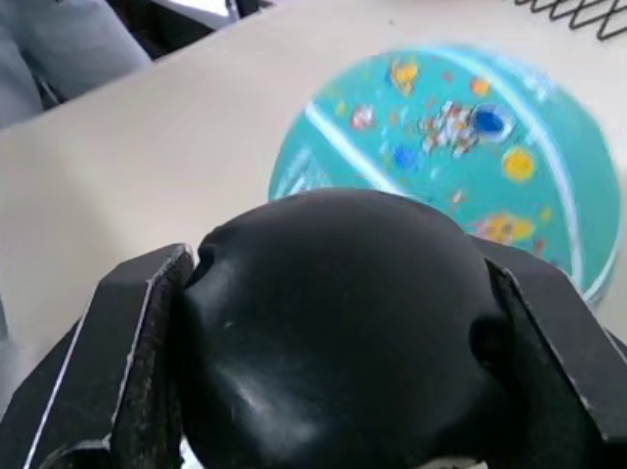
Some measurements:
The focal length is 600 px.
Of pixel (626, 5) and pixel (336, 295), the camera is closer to pixel (336, 295).
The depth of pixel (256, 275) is 76 mm.
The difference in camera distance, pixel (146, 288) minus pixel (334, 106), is -198 mm.
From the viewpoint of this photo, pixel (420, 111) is 248 mm away.
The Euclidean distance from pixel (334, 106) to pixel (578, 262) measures 121 mm.
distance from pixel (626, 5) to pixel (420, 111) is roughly 450 mm
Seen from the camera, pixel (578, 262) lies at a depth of 248 mm.
